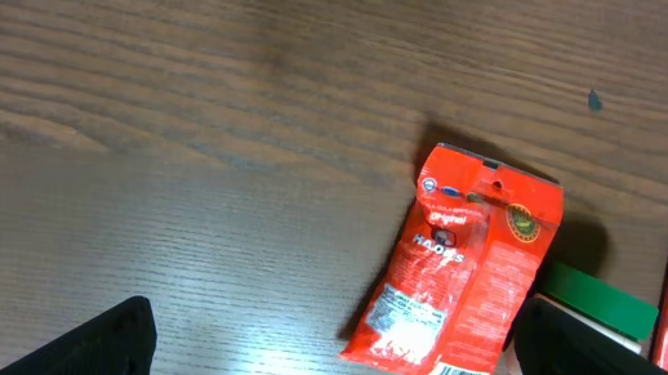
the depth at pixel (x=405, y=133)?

28cm.

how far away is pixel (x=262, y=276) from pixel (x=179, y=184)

8cm.

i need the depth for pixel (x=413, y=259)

27cm.

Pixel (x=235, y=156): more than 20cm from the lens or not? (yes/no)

Yes.

